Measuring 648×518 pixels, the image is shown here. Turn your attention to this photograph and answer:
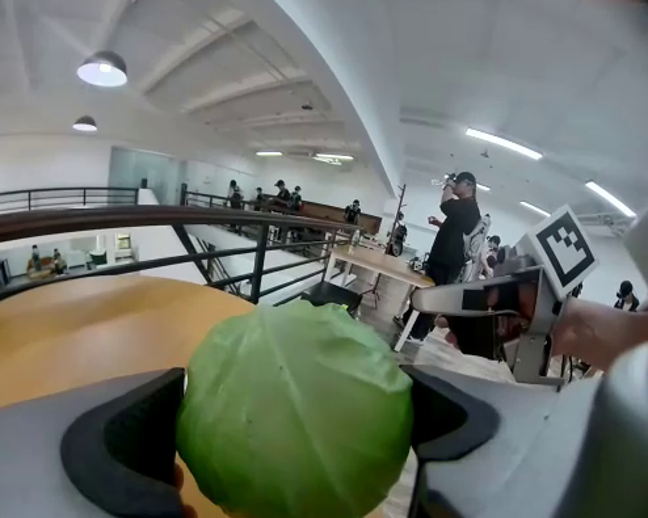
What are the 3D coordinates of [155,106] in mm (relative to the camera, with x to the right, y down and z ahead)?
(-4403, -4357, 3509)

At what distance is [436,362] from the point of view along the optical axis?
1.793m

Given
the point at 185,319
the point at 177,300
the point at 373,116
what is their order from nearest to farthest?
the point at 185,319 → the point at 177,300 → the point at 373,116

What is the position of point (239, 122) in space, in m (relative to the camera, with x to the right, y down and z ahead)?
(-2.454, -4.275, 5.108)

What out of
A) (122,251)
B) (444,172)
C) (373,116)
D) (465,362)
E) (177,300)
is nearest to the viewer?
(177,300)

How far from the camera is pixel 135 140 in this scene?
350.1cm

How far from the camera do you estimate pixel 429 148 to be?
463.4 centimetres

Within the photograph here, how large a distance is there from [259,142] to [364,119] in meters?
5.896

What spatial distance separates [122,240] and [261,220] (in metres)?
5.577

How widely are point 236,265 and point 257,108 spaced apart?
4.145 meters

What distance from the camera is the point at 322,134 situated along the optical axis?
17.625 feet

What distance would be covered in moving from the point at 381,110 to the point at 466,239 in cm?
219.6

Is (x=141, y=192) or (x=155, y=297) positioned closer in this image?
(x=155, y=297)

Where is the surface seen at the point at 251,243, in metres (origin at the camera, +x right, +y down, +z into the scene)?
(-1.677, -0.382, 4.374)

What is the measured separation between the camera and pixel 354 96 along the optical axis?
1.632 m

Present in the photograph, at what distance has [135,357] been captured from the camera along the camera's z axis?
0.252 metres

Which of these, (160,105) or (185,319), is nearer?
(185,319)

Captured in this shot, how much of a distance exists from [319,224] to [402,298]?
89.94 inches

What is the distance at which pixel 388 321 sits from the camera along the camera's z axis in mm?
2446

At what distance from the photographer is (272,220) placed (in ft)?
4.166

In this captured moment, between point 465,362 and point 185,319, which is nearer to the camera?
point 185,319

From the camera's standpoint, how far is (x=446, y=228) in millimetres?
1753

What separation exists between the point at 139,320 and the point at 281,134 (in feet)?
22.585
